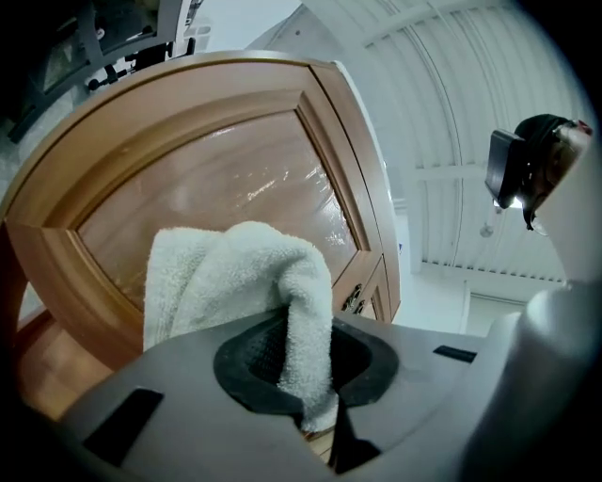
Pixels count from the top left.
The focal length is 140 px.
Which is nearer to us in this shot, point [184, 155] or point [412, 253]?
Point [184, 155].

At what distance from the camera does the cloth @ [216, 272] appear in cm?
8 centimeters.

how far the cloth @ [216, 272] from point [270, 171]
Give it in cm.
7 centimeters.

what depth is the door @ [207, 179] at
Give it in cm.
7 centimeters.

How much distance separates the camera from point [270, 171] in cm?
9 centimeters.

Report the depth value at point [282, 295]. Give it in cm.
9 centimeters.

